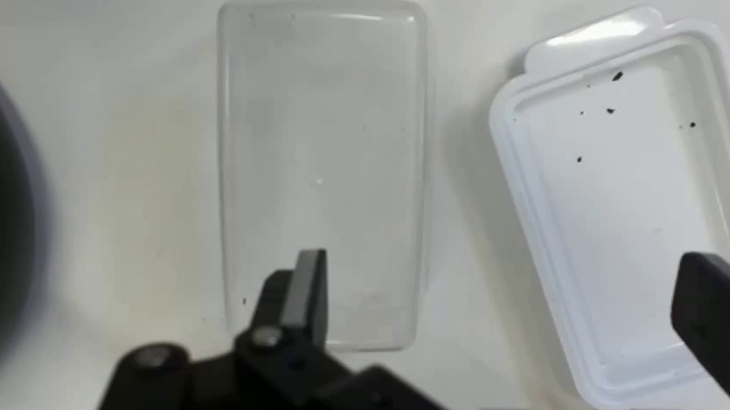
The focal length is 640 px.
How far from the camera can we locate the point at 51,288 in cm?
34.2

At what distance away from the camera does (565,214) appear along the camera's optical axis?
292 millimetres

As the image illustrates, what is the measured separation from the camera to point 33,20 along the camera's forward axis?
12.38 inches

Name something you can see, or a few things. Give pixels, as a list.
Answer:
- clear rectangular plastic container (321, 149)

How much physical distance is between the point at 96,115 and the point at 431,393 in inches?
8.68

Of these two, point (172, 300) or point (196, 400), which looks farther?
point (172, 300)

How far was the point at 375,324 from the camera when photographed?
0.32 meters

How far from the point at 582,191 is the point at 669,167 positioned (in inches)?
1.56

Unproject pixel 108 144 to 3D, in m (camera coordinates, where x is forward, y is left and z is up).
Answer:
(0.322, 0.129, 0.030)

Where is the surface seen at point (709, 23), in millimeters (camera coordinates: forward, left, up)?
(268, -147, 78)

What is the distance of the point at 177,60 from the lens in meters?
0.31

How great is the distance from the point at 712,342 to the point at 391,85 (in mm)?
192

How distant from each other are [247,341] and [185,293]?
0.754ft

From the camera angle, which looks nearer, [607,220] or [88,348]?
[607,220]

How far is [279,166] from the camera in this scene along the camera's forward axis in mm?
313

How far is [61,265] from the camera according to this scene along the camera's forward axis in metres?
0.34

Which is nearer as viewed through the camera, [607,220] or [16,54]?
[607,220]

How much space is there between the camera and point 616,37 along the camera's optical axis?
26.2 cm
